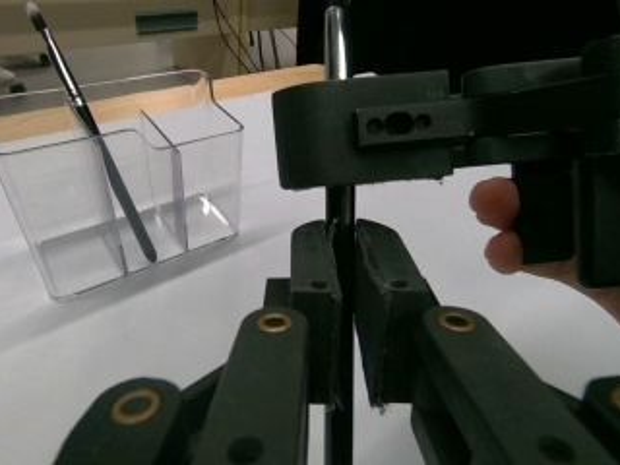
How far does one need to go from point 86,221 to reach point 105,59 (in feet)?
7.06

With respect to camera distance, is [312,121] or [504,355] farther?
[312,121]

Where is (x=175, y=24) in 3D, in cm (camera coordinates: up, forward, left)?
(71.5, 142.4, 46.3)

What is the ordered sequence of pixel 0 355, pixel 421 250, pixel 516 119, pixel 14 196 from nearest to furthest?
pixel 516 119, pixel 14 196, pixel 0 355, pixel 421 250

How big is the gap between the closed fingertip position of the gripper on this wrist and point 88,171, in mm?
154

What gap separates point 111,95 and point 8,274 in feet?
0.42

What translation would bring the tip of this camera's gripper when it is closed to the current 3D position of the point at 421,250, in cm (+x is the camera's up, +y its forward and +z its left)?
(-0.7, 20.7, -7.7)

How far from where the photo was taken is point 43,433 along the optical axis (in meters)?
0.19

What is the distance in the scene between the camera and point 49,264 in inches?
8.85

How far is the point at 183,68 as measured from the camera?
201.3 centimetres

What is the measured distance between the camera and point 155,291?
0.26 metres

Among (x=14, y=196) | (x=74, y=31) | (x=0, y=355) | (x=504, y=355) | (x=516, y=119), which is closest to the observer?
(x=504, y=355)

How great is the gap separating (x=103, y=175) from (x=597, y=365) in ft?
1.01

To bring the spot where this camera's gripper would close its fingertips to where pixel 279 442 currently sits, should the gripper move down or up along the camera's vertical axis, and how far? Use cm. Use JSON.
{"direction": "down", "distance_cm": 1.7}

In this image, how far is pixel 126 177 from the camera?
0.22 meters

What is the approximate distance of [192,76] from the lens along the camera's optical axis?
0.27 m

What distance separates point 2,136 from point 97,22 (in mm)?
1322

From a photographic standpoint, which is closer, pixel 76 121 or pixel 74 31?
pixel 76 121

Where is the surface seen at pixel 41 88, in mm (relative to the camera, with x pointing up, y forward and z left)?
(578, 1643, 1075)

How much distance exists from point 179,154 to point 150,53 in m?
2.23

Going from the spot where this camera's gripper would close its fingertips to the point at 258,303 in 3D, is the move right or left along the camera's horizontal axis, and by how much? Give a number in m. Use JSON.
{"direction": "left", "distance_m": 0.039}

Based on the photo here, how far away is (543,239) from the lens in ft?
0.44

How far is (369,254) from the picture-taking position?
0.09 m

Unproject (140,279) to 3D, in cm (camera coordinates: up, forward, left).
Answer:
(-3.0, 26.4, 10.8)

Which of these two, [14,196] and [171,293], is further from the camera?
[171,293]

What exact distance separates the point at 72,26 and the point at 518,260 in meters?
1.50

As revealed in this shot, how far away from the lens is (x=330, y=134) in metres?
0.10
